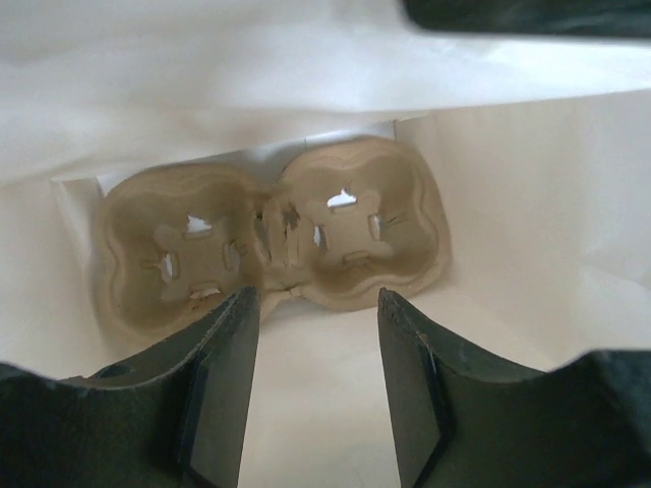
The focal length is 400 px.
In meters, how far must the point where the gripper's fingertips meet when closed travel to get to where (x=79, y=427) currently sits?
0.107

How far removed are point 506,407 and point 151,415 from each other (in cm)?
4.7

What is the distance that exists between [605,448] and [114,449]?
0.057 meters

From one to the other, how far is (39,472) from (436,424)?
2.41 inches

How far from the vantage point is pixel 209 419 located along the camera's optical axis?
8.4 centimetres

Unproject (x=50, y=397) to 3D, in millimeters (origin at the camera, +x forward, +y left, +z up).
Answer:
(40, 28, -15)

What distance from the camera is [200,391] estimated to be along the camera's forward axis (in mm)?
78

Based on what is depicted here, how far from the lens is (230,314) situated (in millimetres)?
111

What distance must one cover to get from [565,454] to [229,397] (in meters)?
0.080

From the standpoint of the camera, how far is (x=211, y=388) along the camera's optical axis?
85 mm

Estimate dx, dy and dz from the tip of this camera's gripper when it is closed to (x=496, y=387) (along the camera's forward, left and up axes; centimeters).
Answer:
(-9.9, -2.5, 0.0)

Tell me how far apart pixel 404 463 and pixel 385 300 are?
49 mm

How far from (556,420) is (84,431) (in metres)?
0.053

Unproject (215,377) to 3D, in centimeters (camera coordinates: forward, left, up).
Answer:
(8.8, 2.5, -2.9)

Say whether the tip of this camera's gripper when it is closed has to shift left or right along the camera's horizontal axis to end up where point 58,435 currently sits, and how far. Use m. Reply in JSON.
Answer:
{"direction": "left", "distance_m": 0.025}

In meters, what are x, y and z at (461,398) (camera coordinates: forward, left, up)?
(0.062, -0.021, -0.024)

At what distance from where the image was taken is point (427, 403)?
80 millimetres

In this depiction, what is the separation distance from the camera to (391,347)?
0.401ft

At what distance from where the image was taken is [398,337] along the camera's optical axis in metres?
0.111

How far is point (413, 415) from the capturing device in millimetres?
93

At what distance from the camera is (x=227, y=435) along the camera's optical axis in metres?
0.100
